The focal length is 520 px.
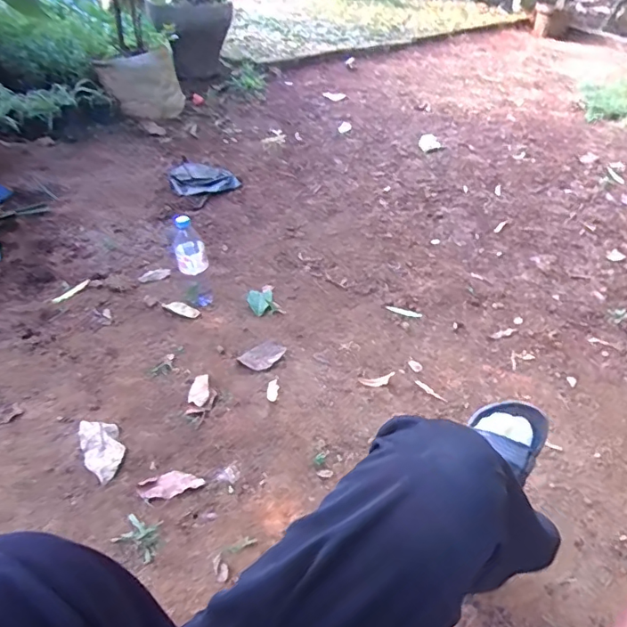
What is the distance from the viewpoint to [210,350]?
3.709ft

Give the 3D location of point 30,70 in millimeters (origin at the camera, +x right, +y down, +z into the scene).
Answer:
(-1025, -880, 1869)

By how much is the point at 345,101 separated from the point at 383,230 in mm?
1062

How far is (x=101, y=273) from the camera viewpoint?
1.323m

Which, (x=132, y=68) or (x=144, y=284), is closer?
(x=144, y=284)

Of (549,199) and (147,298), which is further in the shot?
(549,199)

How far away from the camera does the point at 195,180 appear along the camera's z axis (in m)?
1.684

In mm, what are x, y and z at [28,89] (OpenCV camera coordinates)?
(-1014, -798, 1837)

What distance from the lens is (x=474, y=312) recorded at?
128.0 centimetres

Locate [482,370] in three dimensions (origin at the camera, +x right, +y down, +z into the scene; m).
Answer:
(0.368, 0.125, 1.123)

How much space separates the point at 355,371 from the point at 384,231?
575 mm

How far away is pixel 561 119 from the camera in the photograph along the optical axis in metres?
2.256

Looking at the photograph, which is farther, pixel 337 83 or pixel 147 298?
pixel 337 83

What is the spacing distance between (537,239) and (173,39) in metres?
1.462

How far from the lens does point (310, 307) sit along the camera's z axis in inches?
49.84

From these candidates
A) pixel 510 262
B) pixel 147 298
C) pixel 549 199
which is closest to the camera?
pixel 147 298

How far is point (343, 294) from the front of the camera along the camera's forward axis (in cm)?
131.2

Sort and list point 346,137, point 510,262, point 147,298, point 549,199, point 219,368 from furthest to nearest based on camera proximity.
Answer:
1. point 346,137
2. point 549,199
3. point 510,262
4. point 147,298
5. point 219,368

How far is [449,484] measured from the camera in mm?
339

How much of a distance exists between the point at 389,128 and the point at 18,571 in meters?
2.144

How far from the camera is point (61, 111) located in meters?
1.781

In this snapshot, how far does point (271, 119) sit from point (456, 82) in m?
1.075

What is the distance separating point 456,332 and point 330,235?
1.608 ft
